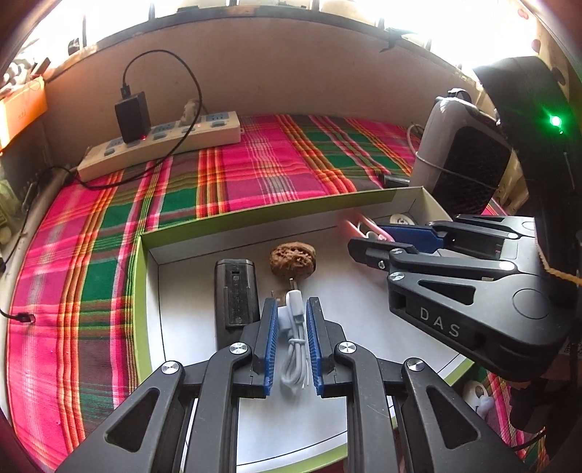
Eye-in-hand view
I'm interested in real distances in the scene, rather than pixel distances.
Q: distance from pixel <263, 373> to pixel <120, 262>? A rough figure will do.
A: 155 mm
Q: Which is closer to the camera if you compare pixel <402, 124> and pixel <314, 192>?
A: pixel <314, 192>
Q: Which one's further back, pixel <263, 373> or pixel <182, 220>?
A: pixel <182, 220>
